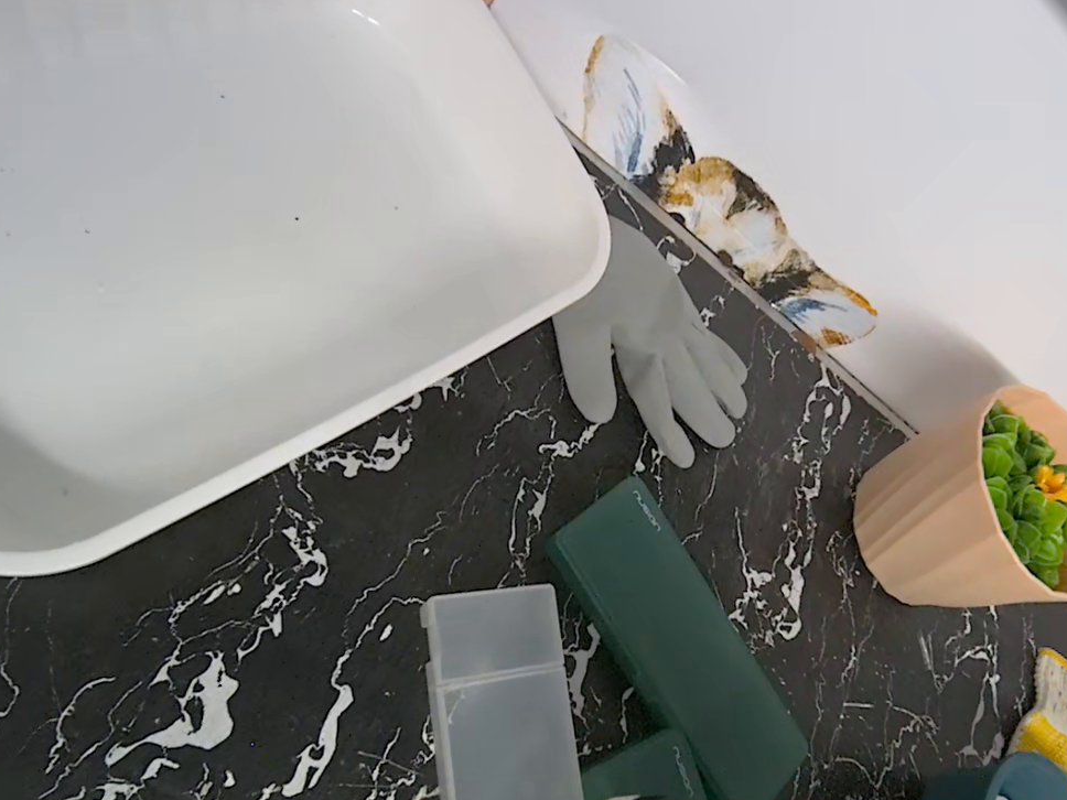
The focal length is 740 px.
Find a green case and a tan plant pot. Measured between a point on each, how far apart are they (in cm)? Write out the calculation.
Green case: pixel (617, 553), depth ≈ 42.9 cm
Tan plant pot: pixel (941, 558), depth ≈ 48.1 cm
Gap across the image ≈ 21.3 cm
Depth gap = 48.1 - 42.9 = 5.2 cm
Distance = sqrt(gap across the image^2 + depth gap^2) = sqrt(21.3^2 + 5.2^2) = 21.9 cm
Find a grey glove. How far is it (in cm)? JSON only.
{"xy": [633, 323], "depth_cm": 47.5}
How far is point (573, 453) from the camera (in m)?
0.461
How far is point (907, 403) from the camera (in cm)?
64.3
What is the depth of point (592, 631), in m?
0.437
